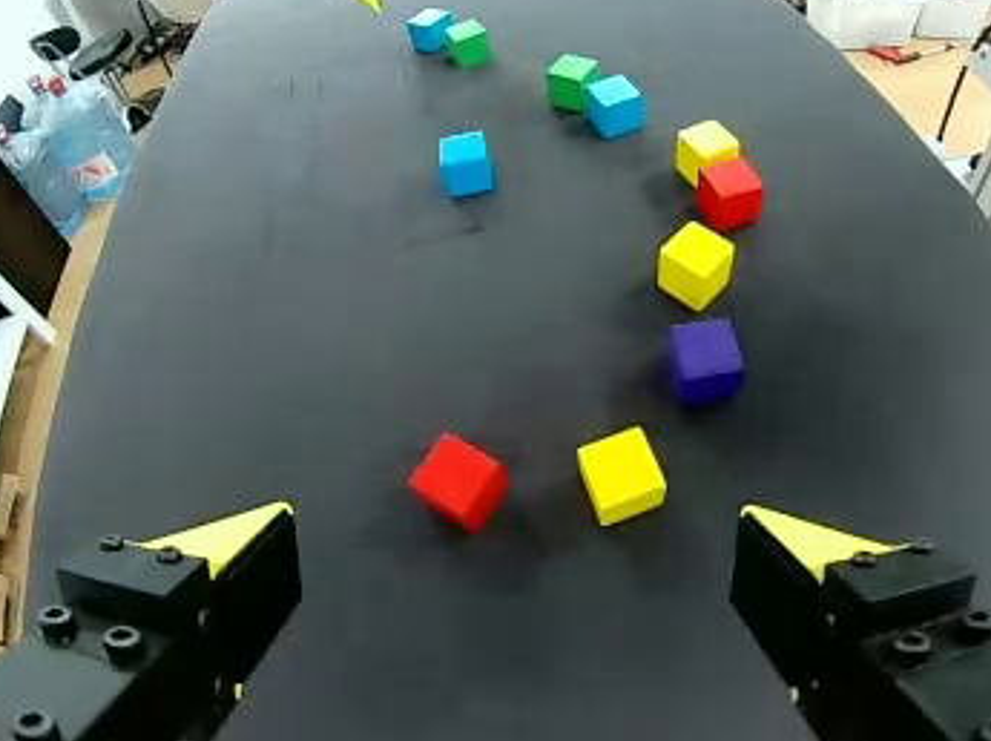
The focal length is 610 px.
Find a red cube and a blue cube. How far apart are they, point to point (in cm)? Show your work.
Red cube: at (458, 481), depth ~ 25.5 cm
Blue cube: at (463, 150), depth ~ 39.0 cm
Difference in the image plane ~ 17.6 cm
Depth difference = 39.0 - 25.5 = 13.5 cm
Straight-line distance = sqrt(difference in the image plane**2 + depth difference**2) = sqrt(17.6**2 + 13.5**2) = 22.2 cm
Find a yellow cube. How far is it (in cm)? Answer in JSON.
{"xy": [621, 475], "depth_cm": 24.6}
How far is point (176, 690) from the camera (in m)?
0.056
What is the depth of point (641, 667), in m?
0.217
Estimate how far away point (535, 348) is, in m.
0.325
